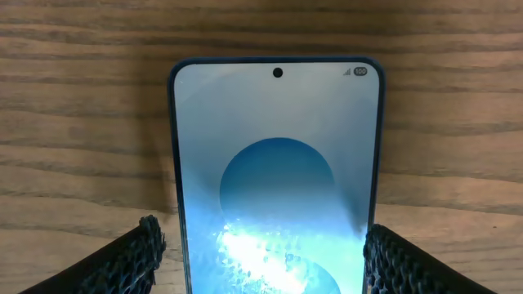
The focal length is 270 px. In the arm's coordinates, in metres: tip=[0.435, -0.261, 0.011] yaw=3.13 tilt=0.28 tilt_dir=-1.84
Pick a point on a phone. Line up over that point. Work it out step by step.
Phone: pixel (276, 117)
Where the gripper would land: (259, 231)
Offset right in the image ≈ 0.005 m
Offset up in the image ≈ 0.044 m
Image right, in the arm's axes = (cos(yaw), sin(yaw)) = (cos(3.13), sin(3.13)) = (-1.000, 0.012)
Image up, in the arm's axes = (-sin(yaw), cos(yaw)) = (-0.012, -1.000)
Move = offset right × image right + offset up × image up = 0.005 × (-1.000, 0.012) + 0.044 × (-0.012, -1.000) = (-0.006, -0.044) m
Goal = tip + move = (0.435, -0.261) + (-0.006, -0.044) = (0.429, -0.305) m
Length of the move = √((-0.006)² + (-0.044)²) = 0.044 m
Already lined up (within 0.02 m)? 0.044 ≥ 0.02, so no
